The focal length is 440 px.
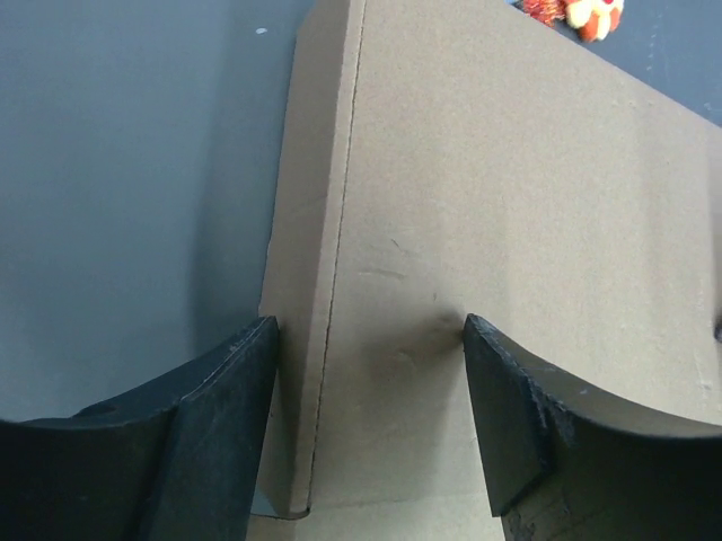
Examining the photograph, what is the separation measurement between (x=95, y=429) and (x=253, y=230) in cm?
12.9

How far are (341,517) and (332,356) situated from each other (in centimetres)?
4.4

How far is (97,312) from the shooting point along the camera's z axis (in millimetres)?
149

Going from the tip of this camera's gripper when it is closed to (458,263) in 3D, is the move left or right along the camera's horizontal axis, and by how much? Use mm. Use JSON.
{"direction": "right", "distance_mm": 30}

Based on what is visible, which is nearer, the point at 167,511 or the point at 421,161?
the point at 167,511

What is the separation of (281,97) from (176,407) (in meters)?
0.146

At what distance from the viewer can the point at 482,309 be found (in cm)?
15.4

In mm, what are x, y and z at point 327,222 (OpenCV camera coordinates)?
(-11, -14, 130)

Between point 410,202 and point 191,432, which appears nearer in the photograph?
point 191,432

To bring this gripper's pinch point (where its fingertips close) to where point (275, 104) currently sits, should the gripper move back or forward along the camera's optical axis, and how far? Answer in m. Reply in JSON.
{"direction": "forward", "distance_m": 0.034}

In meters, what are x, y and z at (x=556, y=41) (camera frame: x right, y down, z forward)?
(0.080, -0.097, 0.184)

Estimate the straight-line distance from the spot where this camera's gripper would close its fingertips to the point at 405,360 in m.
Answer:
0.018

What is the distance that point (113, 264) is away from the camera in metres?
0.152

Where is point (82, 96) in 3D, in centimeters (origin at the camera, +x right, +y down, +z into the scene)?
(-9.8, -6.0, 15.0)

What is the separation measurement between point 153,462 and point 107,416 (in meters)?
0.011

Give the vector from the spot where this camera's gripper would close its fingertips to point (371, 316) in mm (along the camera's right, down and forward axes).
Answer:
(1, -6, -16)

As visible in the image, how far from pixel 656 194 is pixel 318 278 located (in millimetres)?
176

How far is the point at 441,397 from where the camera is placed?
0.469 ft

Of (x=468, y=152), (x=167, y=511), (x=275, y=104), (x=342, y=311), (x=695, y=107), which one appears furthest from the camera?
(x=695, y=107)

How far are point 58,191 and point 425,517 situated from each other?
160 millimetres

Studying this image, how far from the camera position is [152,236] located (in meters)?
0.158

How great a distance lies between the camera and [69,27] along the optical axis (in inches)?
5.88

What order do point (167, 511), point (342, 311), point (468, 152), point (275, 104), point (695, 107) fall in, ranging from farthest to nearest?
point (695, 107), point (275, 104), point (468, 152), point (342, 311), point (167, 511)

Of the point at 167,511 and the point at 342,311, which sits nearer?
the point at 167,511

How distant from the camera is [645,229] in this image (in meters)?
0.202

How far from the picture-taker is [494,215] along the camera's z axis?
15.9cm

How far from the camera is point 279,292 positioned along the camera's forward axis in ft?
0.497
